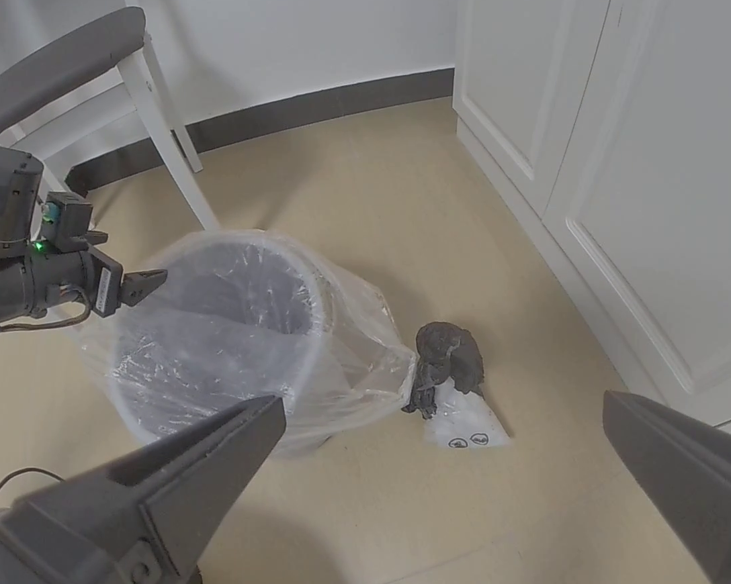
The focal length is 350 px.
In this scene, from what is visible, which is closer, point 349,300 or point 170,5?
point 349,300

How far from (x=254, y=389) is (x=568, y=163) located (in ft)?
1.521

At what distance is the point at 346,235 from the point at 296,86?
1.528 feet

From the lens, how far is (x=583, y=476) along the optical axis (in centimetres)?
40.1

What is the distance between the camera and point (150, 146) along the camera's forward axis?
2.760ft

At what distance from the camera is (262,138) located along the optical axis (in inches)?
35.40

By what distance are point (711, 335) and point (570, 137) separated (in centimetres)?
30.5

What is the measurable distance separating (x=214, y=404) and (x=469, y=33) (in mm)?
712

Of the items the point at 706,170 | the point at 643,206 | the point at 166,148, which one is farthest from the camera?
the point at 166,148

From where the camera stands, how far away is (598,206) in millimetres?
373

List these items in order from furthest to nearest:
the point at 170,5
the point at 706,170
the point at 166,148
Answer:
the point at 170,5
the point at 166,148
the point at 706,170

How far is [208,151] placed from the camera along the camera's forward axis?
0.898m

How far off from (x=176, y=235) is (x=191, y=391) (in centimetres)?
56.5

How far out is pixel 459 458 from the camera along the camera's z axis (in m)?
0.449

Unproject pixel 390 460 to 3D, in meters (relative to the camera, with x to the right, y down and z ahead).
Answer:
(0.027, 0.232, 0.465)

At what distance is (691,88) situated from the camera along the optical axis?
7.13 inches

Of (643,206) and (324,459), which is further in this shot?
(324,459)

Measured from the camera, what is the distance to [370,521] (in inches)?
16.82

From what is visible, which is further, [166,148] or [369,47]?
[369,47]

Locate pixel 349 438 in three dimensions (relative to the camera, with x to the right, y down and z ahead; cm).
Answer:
(-2.6, 20.7, 48.8)

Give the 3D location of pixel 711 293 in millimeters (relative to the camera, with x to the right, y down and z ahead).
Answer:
(336, 18, 239)

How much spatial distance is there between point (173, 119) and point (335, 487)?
81.5cm

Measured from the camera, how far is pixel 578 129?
1.169 feet
